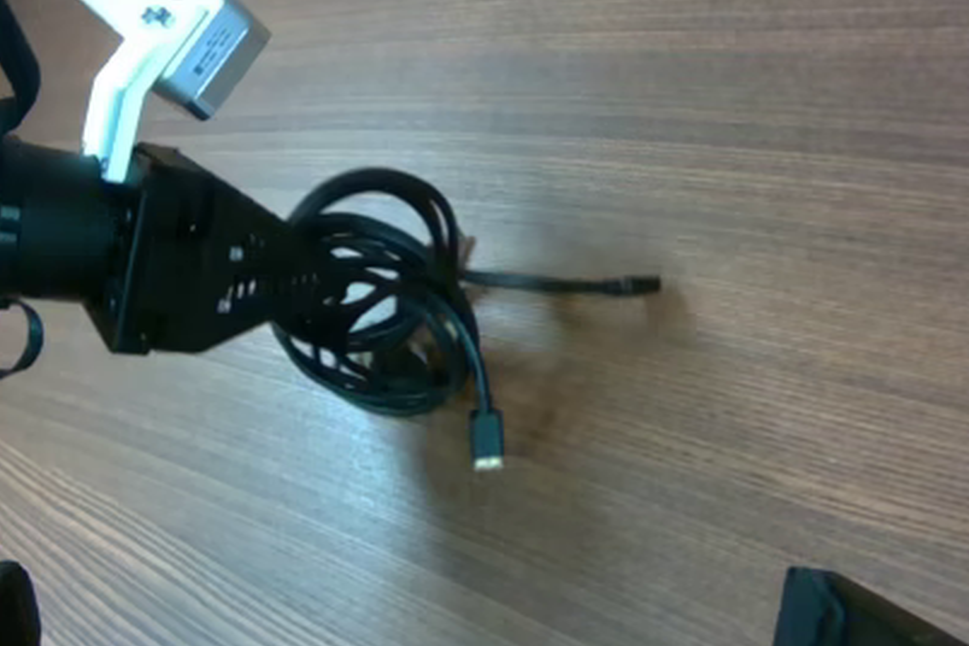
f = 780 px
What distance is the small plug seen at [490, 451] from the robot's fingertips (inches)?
I estimate 10.2 inches.
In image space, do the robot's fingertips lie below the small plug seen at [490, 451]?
Yes.
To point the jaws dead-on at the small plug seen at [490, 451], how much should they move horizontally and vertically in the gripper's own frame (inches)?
Shift 1.2 inches right and 5.0 inches down.
